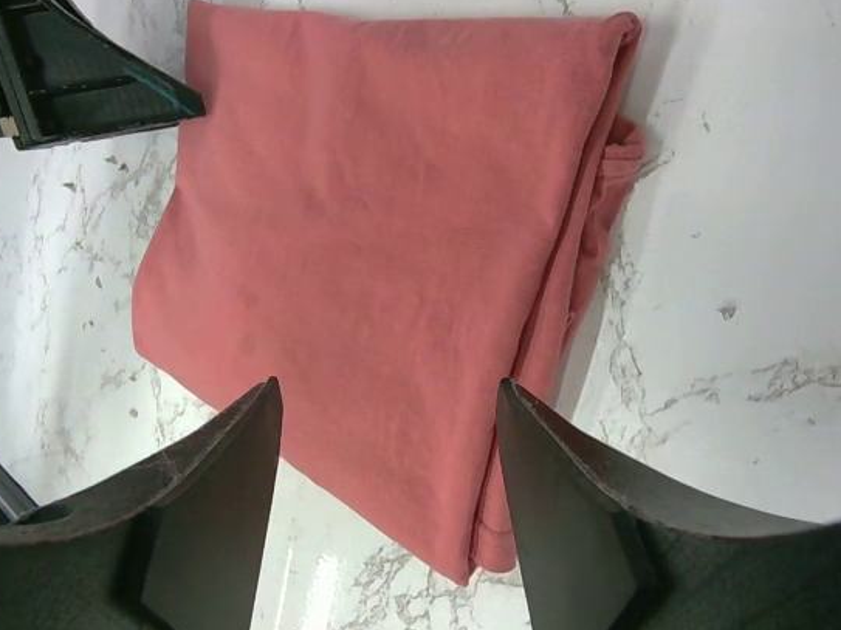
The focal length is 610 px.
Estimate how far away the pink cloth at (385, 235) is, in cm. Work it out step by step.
Actual size ≈ 21.2 cm
Edge pixels: (334, 494), (428, 21)
Apparent size = √((428 - 334)² + (494 - 21)²) = 482 px
Distance from the camera = focal length × actual size / apparent size = 610 × 21.2 / 482 = 26.8 cm
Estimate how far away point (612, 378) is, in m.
0.22
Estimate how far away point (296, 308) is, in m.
0.29
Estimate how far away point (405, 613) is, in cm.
28.4
